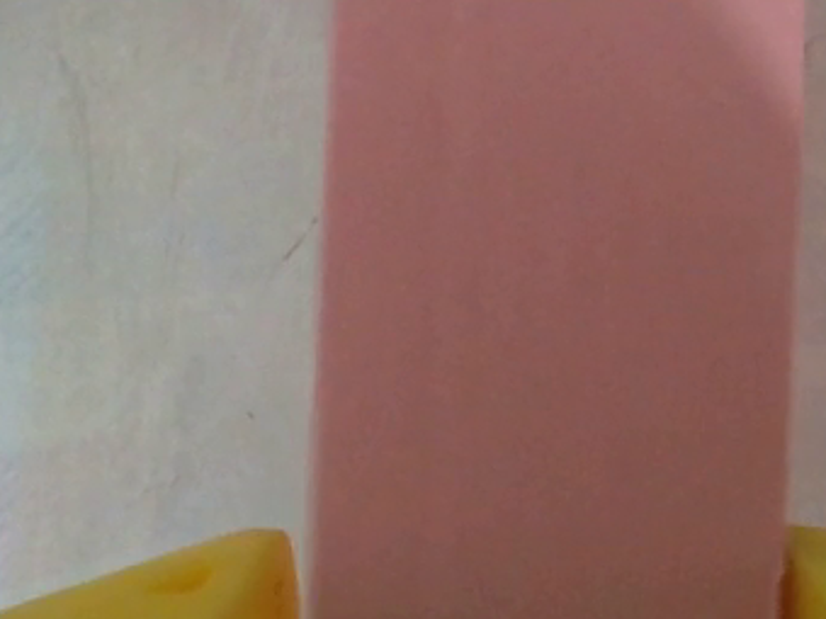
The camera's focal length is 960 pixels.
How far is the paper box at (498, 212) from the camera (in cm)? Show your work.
Actual size ≈ 4.0 cm
Endpoints: (326, 206), (795, 225)
Size in the image = √((795 − 326)² + (225 − 206)²) = 469 px
Distance = focal length × actual size ÷ size in the image = 960 × 4.0 ÷ 469 = 8.2 cm
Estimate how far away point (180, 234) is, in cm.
28.3
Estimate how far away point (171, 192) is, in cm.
28.5
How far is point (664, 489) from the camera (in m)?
0.081
